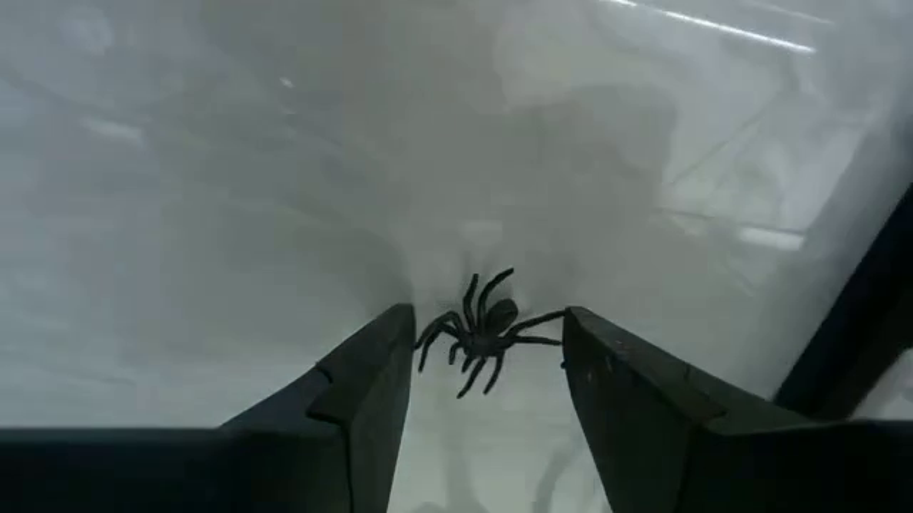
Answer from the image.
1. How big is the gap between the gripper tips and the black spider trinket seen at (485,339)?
0.5cm
